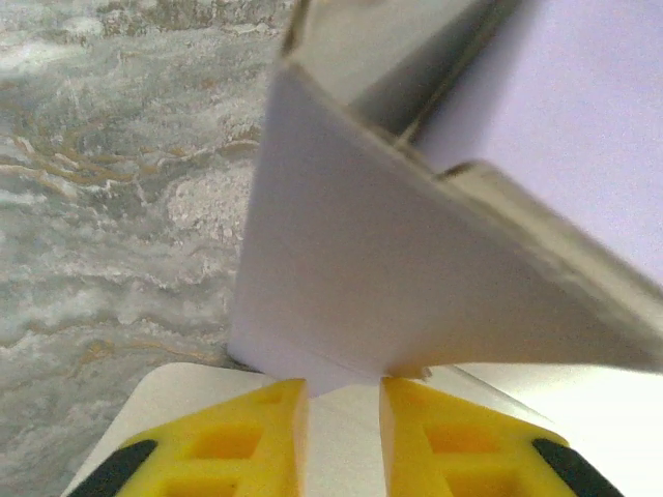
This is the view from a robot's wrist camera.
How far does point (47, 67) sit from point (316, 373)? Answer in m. The Euclidean distance from point (316, 373) to point (47, 67) measures 0.184 meters.
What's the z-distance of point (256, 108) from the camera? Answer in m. Point (256, 108) is at a depth of 0.211 meters.
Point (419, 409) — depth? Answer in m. In this image, the depth of point (419, 409) is roughly 0.073 meters.
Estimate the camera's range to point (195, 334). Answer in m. From the lens, point (195, 334) is about 0.150 meters away.
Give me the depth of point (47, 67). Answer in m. In camera coordinates, point (47, 67) has a depth of 0.183 meters.
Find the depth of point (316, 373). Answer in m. The camera sees point (316, 373) at a depth of 0.121 meters.
